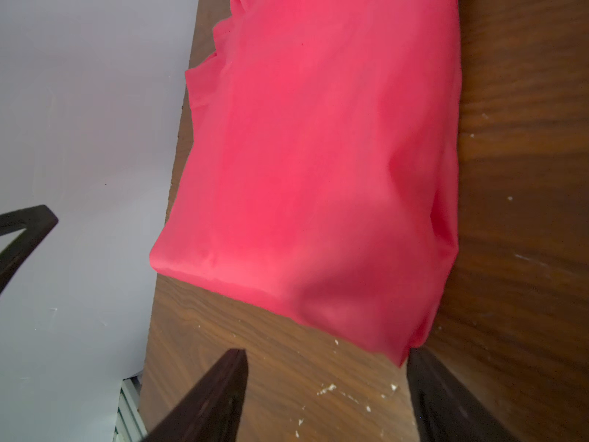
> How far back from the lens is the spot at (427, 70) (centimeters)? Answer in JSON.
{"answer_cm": 9.8}
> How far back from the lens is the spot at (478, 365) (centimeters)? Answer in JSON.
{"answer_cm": 10.2}
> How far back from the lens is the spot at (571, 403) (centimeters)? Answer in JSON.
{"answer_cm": 8.2}
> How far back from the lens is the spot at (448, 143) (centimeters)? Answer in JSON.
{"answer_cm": 11.0}
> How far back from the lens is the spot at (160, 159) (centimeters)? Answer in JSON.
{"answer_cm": 38.7}
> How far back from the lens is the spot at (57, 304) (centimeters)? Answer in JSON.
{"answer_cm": 33.6}
